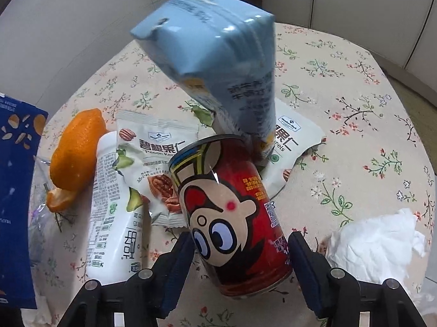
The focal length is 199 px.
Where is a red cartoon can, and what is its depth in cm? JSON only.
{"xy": [237, 220], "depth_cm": 9.3}
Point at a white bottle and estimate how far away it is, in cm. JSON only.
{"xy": [115, 210], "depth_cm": 13.0}
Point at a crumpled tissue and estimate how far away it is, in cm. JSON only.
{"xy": [375, 248], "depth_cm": 8.9}
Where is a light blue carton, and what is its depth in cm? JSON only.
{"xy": [215, 66], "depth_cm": 4.7}
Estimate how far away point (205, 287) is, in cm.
13.1
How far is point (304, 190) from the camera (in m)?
0.151
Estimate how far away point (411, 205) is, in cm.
13.6
